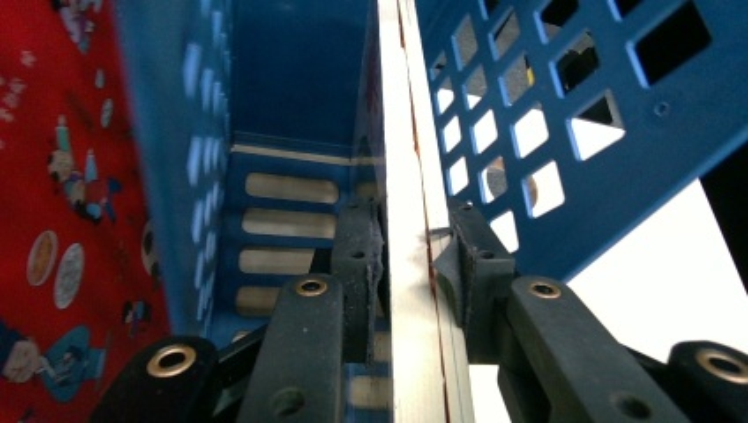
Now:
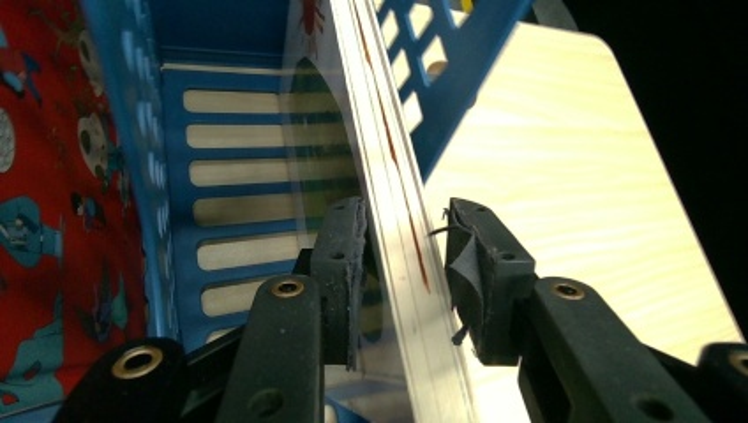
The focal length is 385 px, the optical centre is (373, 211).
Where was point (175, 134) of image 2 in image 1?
[232, 217]
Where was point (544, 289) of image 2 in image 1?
on the gripper
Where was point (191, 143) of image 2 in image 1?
[246, 227]
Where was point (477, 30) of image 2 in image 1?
[555, 235]
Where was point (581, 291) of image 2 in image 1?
on the gripper
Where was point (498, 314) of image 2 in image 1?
on the gripper
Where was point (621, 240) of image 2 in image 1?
hidden
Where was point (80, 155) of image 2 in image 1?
[140, 260]
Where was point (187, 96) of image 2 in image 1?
[250, 179]
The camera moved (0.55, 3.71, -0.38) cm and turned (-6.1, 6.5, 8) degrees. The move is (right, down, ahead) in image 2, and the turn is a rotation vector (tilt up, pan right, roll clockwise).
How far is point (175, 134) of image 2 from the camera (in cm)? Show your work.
In image 1: (232, 217)
Lens distortion: small
With the camera's turn undone = (232, 217) rotated by (6.1, -6.5, -8) degrees = (179, 199)
Shift in y = 199 - 134 = 65 px
Pixels from centre = 199 - 211 = -12 px
Depth = (focal length * move down - pixels from centre * move ahead) / shift = (385 * 3.71 - (-12) * (-0.38)) / 65 = (1428.35 - 4.56) / 65 = 1423.79 / 65 = 21.9 cm
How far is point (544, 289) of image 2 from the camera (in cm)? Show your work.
In image 1: it moves with the camera, so can't triangulate
Depth by eye: about 7.2 cm
